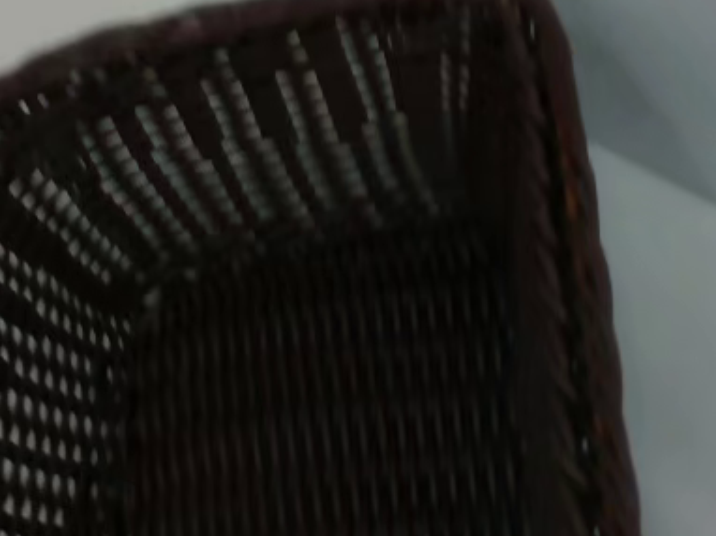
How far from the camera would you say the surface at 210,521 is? Approx. 43.8 centimetres
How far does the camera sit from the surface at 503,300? Approx. 45.4 centimetres
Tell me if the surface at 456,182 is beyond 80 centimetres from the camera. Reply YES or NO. NO
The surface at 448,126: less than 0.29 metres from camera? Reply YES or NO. NO
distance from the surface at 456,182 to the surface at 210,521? Approx. 16.8 centimetres
